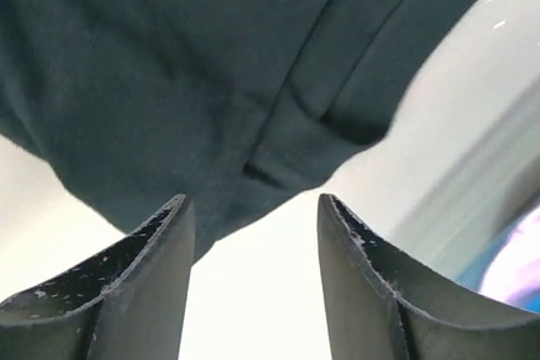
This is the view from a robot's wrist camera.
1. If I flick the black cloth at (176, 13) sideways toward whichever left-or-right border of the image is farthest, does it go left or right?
right
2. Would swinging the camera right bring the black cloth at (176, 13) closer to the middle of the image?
no
